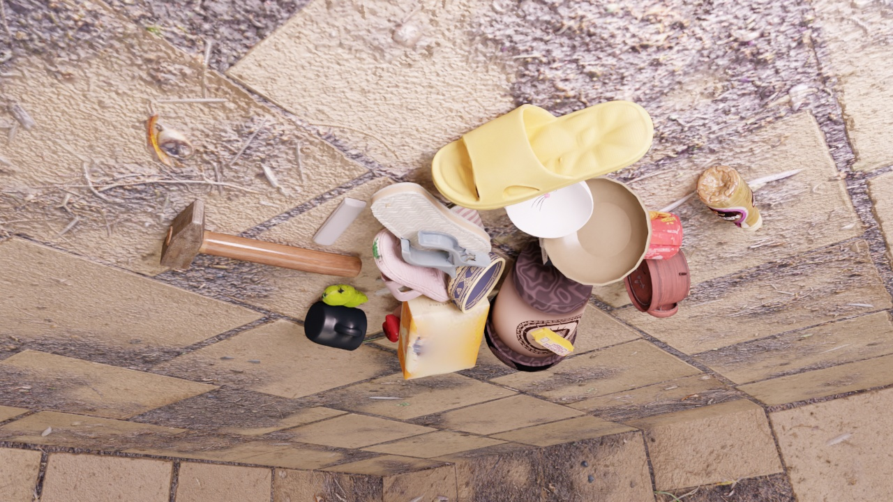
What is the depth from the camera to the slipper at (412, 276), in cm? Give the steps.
Edges: (372, 243), (447, 300)
Physical size across the view ≈ 15.1 cm
Size in pixels = √((447 - 372)² + (300 - 243)²) = 94 px
Focal length ≈ 640 px
Depth = focal length × physical size / size in pixels = 640 × 15.1 / 94 = 102.8 cm
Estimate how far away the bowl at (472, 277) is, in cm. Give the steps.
Edges: (450, 299), (503, 257)
Physical size across the view ≈ 11.3 cm
Size in pixels = √((503 - 450)² + (299 - 257)²) = 68 px
Depth = focal length × physical size / size in pixels = 640 × 11.3 / 68 = 106.4 cm
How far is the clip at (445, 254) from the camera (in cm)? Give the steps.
Edges: (400, 239), (487, 267)
Physical size across the view ≈ 13.3 cm
Size in pixels = √((487 - 400)² + (267 - 239)²) = 91 px
Depth = focal length × physical size / size in pixels = 640 × 13.3 / 91 = 93.5 cm
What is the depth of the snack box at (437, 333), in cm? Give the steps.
Edges: (399, 336), (483, 336)
Physical size across the view ≈ 15.6 cm
Size in pixels = 483 - 399 = 84 px
Depth = focal length × physical size / size in pixels = 640 × 15.6 / 84 = 118.9 cm
